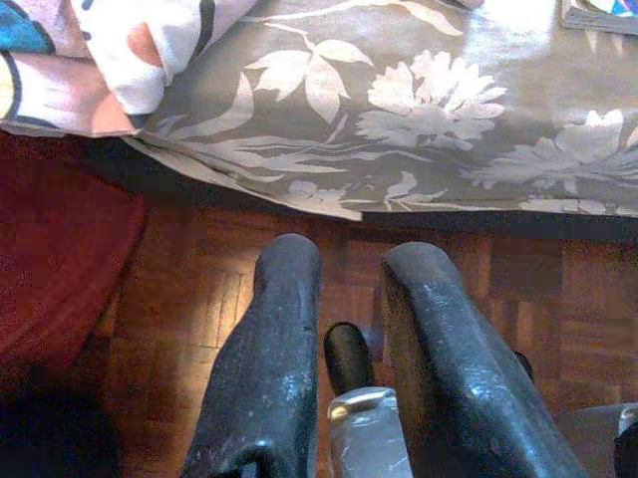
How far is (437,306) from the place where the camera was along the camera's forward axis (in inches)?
2.69

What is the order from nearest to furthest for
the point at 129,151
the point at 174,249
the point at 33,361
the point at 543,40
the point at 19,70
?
the point at 19,70 < the point at 543,40 < the point at 129,151 < the point at 33,361 < the point at 174,249

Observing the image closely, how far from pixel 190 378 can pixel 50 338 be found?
8.40 inches

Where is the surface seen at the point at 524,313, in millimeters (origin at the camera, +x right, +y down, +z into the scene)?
(355, 129, 701)

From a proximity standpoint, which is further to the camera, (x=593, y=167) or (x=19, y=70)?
(x=593, y=167)

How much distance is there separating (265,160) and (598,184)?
32.4 centimetres

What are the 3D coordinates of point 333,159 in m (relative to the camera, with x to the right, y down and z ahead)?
(0.010, -0.072, 0.362)

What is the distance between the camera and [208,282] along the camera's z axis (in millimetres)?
678

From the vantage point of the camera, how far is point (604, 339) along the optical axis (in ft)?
2.333

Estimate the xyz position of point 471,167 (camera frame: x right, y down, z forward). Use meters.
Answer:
(0.136, -0.066, 0.367)

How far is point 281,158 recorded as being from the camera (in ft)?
1.198

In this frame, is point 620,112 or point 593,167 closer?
point 620,112

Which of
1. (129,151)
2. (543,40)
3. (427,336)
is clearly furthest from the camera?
(129,151)

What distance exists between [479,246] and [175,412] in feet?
1.920

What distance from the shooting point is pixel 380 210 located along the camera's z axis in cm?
49.2

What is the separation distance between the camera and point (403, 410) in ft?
0.271

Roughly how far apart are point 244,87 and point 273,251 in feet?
0.773

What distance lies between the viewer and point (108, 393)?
2.143 feet

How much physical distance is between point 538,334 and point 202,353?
1.897 ft

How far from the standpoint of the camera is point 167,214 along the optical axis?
686 millimetres

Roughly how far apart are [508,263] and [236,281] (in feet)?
1.559

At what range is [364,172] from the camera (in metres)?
0.387

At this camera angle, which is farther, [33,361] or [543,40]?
[33,361]
